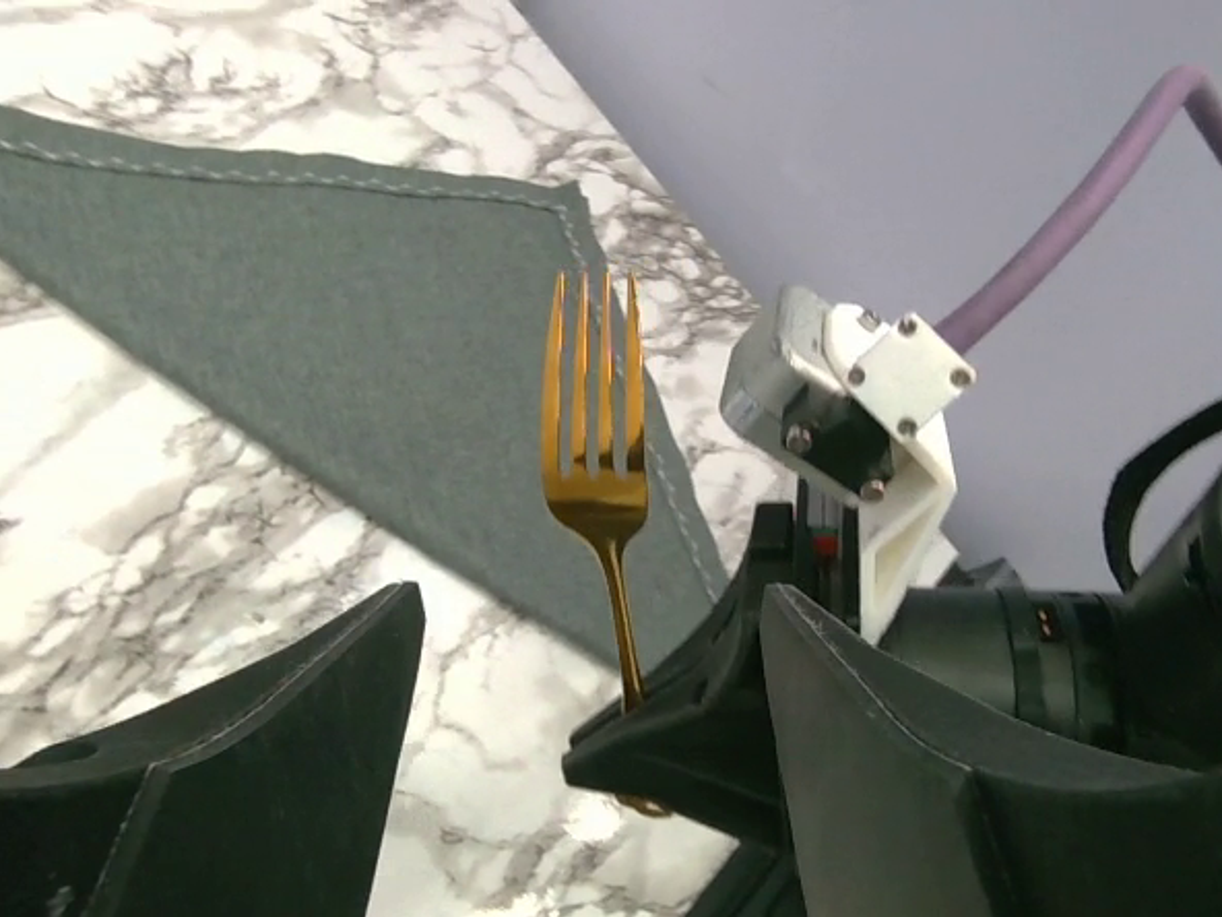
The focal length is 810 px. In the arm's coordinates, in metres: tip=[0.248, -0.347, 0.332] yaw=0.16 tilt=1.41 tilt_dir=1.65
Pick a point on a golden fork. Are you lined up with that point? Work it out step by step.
Golden fork: pixel (599, 504)
Where the gripper would land if lowered vertically: (315, 828)
Offset right in the image ≈ 0.015 m
Offset up in the image ≈ 0.041 m
Image right, in the arm's axes = (cos(yaw), sin(yaw)) = (cos(0.16), sin(0.16)) = (0.987, 0.159)
Image up, in the arm's axes = (-sin(yaw), cos(yaw)) = (-0.159, 0.987)
Move = offset right × image right + offset up × image up = 0.015 × (0.987, 0.159) + 0.041 × (-0.159, 0.987) = (0.008, 0.043) m
Target = tip + move = (0.248, -0.347) + (0.008, 0.043) = (0.256, -0.304) m
Distance to move = √(0.008² + 0.043²) = 0.044 m
Lined up (within 0.02 m)? 0.044 ≥ 0.02, so no
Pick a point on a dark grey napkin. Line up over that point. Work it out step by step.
Dark grey napkin: pixel (351, 308)
Where the gripper would land if lowered vertically: (315, 828)
Offset right in the image ≈ -0.036 m (as if seen from straight overhead; perspective puts the point's pixel right of the landing spot)
Offset up in the image ≈ 0.310 m
Image right, in the arm's axes = (cos(yaw), sin(yaw)) = (cos(0.16), sin(0.16)) = (0.987, 0.159)
Image up, in the arm's axes = (-sin(yaw), cos(yaw)) = (-0.159, 0.987)
Move = offset right × image right + offset up × image up = -0.036 × (0.987, 0.159) + 0.310 × (-0.159, 0.987) = (-0.085, 0.300) m
Target = tip + move = (0.248, -0.347) + (-0.085, 0.300) = (0.163, -0.047) m
Distance to move = √((-0.085)² + 0.300²) = 0.312 m
Lined up to begin with (within 0.02 m)? 0.312 ≥ 0.02, so no
